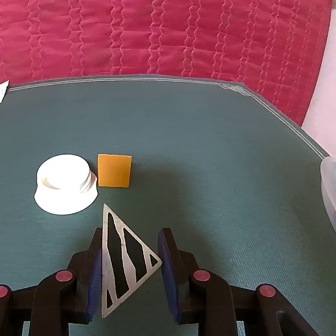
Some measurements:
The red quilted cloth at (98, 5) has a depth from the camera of 0.39 m.
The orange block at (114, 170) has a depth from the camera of 0.20 m.
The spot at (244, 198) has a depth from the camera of 0.24 m.
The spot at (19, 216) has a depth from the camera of 0.16 m.
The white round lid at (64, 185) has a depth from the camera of 0.17 m.
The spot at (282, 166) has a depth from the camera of 0.30 m.
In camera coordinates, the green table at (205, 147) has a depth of 0.30 m.
